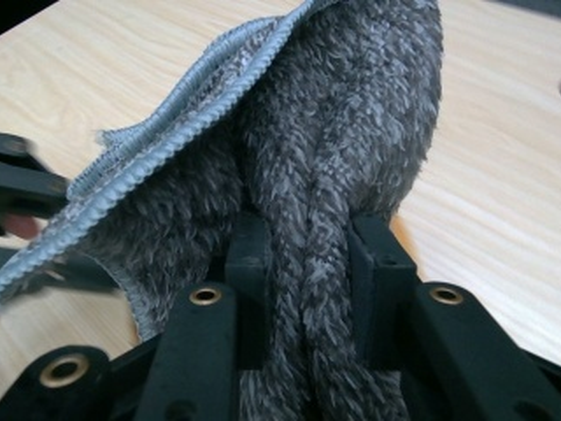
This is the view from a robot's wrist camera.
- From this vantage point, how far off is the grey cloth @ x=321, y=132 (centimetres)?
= 9.5
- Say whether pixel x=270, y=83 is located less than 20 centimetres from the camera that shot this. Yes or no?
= yes
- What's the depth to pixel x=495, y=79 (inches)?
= 12.8
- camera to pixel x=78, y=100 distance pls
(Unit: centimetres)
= 35.5
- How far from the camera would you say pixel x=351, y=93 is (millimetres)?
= 96
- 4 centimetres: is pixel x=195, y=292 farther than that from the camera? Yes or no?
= yes
